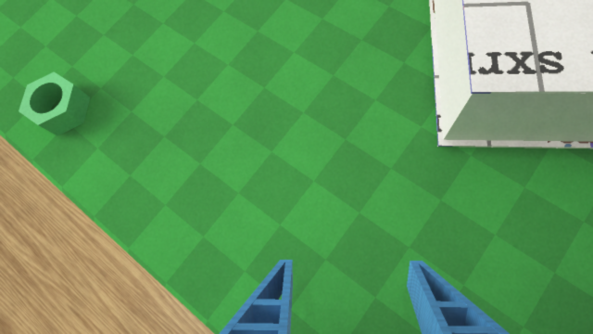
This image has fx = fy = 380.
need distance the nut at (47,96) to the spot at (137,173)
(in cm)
Around 5.0 cm
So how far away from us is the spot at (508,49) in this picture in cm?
Around 9.5 cm
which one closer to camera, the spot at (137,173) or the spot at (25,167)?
The spot at (137,173)
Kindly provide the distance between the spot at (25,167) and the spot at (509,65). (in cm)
Around 147.6 cm
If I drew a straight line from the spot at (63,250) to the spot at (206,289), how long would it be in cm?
Around 122.2 cm
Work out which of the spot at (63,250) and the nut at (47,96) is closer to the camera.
The nut at (47,96)
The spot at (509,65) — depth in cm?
Around 9.3 cm
